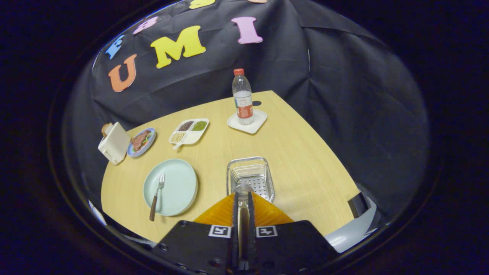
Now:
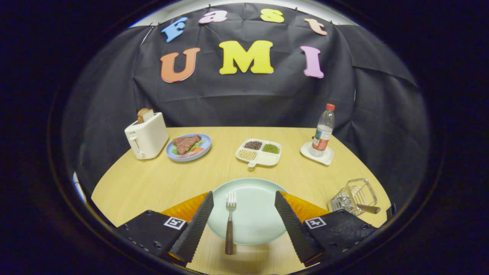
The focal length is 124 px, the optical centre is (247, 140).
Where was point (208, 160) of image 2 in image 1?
[153, 149]
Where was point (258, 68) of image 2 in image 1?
[190, 52]
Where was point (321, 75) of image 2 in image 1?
[260, 40]
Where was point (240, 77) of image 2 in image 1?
[175, 65]
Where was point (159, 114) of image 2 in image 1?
[116, 123]
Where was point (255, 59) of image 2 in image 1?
[185, 45]
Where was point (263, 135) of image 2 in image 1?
[201, 112]
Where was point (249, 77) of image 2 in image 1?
[184, 62]
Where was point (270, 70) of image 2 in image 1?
[202, 49]
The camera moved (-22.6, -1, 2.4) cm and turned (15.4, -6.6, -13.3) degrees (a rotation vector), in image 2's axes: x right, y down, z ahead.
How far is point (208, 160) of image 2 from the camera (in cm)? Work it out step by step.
Same point in image 1: (153, 149)
Lens distortion: too large to triangulate
Depth by eye ≈ 41.1 cm
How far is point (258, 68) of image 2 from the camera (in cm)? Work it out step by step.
Same point in image 1: (190, 52)
Lens distortion: too large to triangulate
Depth by eye ≈ 66.7 cm
